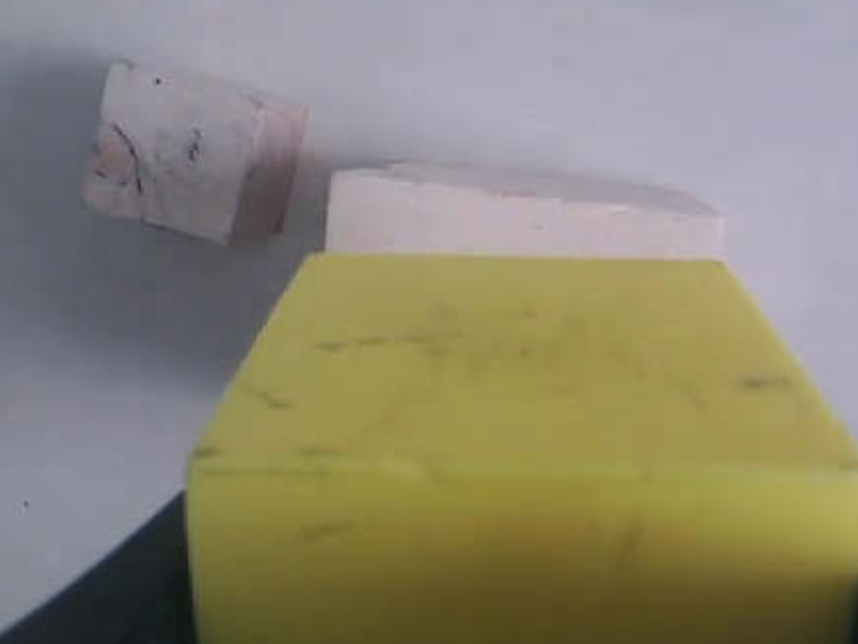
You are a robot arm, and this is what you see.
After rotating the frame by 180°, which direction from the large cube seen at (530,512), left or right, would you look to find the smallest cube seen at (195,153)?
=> right
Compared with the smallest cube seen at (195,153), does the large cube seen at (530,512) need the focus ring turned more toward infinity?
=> no
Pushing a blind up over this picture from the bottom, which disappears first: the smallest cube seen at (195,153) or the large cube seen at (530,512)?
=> the large cube
